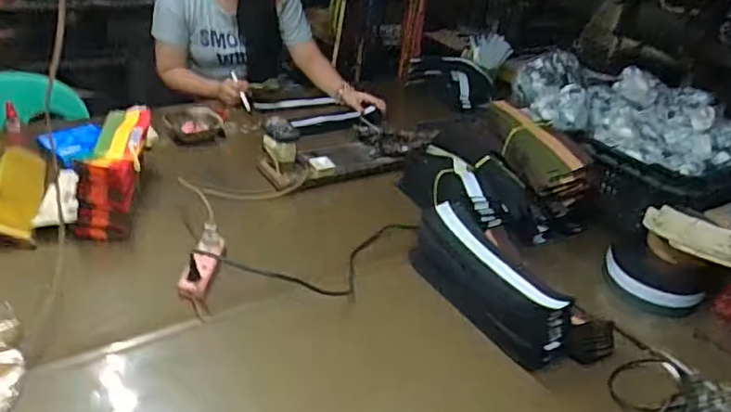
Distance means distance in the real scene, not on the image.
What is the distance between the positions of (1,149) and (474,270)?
0.99 metres

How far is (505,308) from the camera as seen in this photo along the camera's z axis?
3.059 ft

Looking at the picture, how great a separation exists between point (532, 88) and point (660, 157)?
12.20 inches

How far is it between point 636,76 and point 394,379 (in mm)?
905

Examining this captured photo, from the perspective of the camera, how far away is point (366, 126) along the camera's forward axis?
1473 millimetres

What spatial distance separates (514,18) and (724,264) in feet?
5.68

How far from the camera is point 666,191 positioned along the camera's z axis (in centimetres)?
113.6

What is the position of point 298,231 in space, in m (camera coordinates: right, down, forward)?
(-0.152, 0.058, 1.353)

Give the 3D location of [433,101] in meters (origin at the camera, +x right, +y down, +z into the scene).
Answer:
(0.218, -0.334, 1.914)

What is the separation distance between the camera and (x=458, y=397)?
84.3 centimetres

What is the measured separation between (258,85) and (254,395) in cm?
104.5

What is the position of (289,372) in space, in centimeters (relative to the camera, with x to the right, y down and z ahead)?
(-11.0, 24.2, 87.1)

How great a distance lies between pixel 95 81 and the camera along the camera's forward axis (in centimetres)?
230.9

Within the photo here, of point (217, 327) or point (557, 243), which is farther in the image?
point (557, 243)

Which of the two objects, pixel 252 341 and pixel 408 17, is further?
pixel 408 17

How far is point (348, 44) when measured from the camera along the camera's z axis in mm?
2316

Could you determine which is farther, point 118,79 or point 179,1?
point 118,79

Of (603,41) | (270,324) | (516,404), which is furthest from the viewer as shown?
(603,41)

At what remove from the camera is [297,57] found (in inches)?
73.71

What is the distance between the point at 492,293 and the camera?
0.95 m

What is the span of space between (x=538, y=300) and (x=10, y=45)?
2246 mm

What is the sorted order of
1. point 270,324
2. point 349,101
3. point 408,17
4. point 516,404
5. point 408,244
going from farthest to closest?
1. point 408,17
2. point 349,101
3. point 408,244
4. point 270,324
5. point 516,404

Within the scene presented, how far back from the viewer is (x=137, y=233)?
114.5 centimetres
